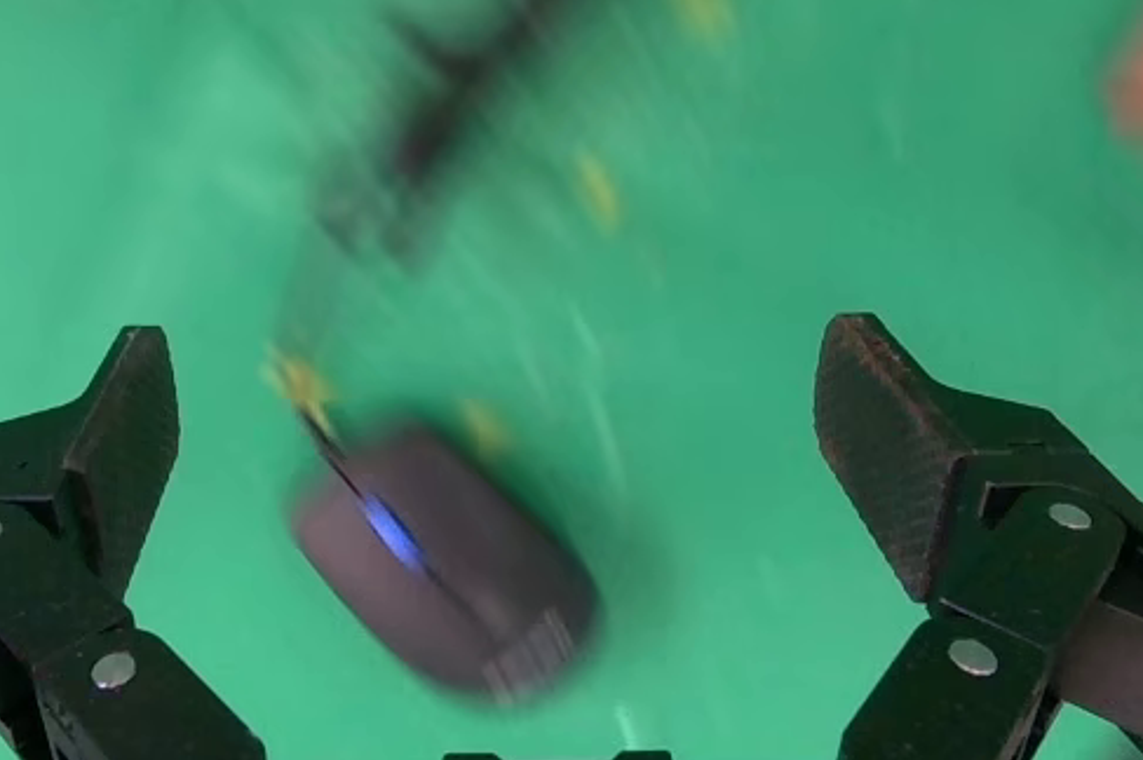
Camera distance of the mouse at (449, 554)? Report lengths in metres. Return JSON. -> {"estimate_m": 0.319}
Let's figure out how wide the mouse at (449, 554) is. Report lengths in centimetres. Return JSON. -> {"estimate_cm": 6.3}
